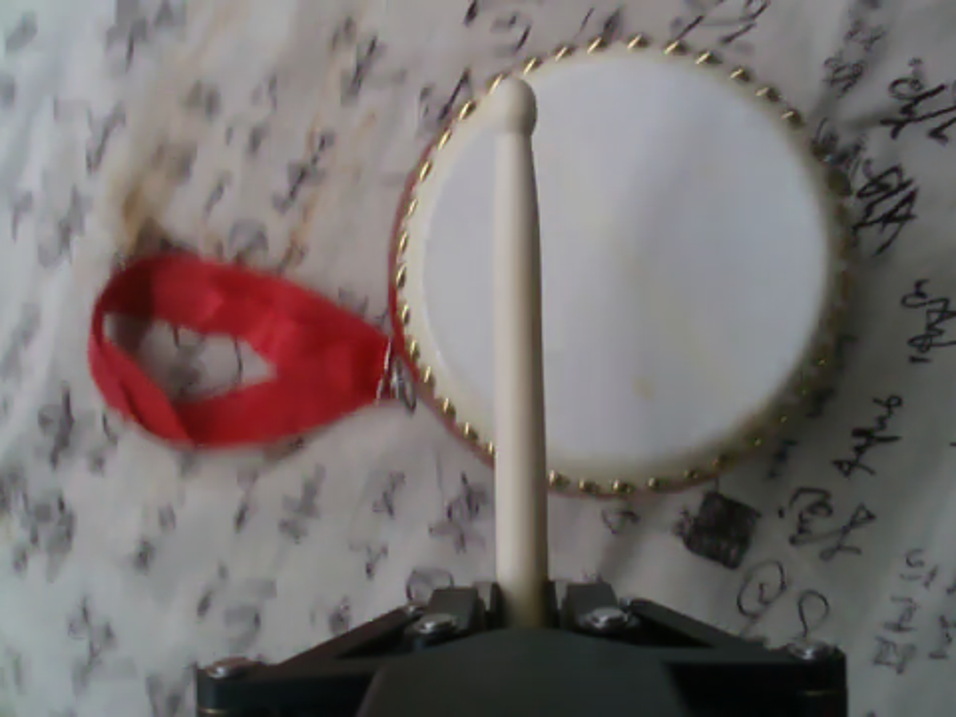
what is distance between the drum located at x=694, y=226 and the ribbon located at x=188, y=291 approximately 10.0 inches
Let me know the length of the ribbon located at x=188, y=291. approximately 5.4 inches
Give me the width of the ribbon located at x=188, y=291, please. approximately 3.4 inches
